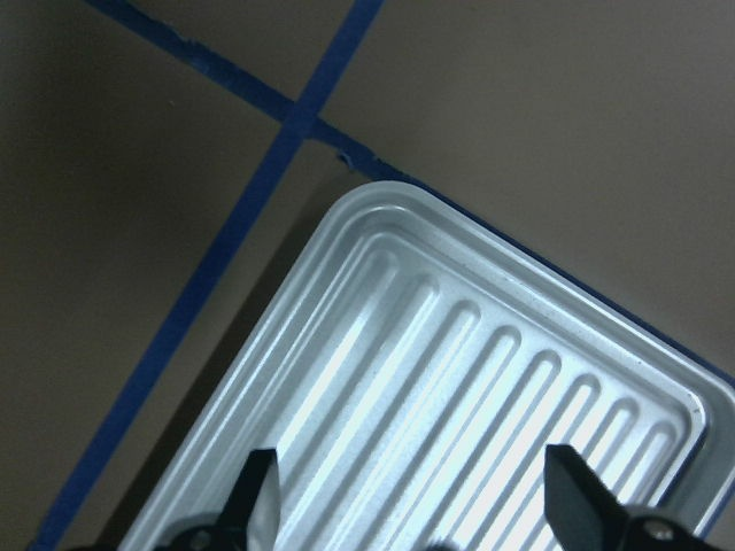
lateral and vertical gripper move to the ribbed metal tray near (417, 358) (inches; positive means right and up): 0.3, 0.7
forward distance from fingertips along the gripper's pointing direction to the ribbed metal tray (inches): 2.3
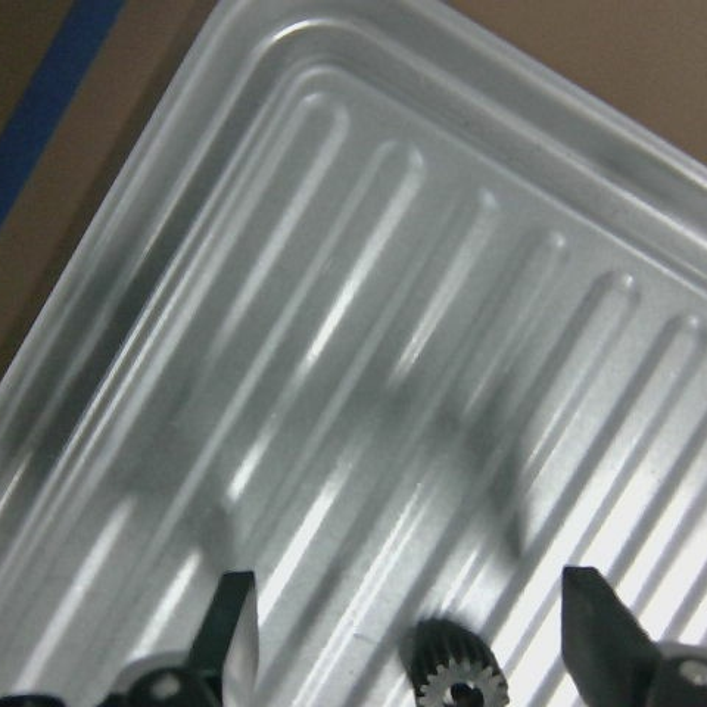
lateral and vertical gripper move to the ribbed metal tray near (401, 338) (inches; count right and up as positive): 0.0, 2.4
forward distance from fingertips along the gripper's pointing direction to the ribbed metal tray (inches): 0.3
